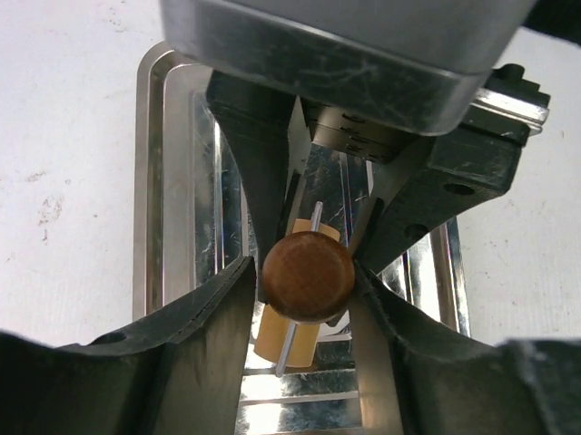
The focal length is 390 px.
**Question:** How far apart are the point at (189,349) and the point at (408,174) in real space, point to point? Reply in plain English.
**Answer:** The distance is about 7.1 cm.

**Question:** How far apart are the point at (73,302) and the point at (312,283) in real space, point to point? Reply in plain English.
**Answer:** The distance is about 28.1 cm.

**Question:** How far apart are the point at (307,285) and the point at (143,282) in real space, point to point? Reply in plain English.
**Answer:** The distance is about 24.4 cm.

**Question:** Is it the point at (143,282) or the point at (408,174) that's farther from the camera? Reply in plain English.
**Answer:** The point at (143,282) is further away.

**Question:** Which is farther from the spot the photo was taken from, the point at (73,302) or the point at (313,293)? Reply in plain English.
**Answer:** That's the point at (73,302).

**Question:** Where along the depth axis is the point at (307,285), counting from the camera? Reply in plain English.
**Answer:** It's 11.1 cm away.

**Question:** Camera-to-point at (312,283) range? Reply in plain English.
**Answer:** Roughly 11.1 cm from the viewpoint.

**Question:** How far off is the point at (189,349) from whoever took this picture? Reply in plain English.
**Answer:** Approximately 7.2 cm.

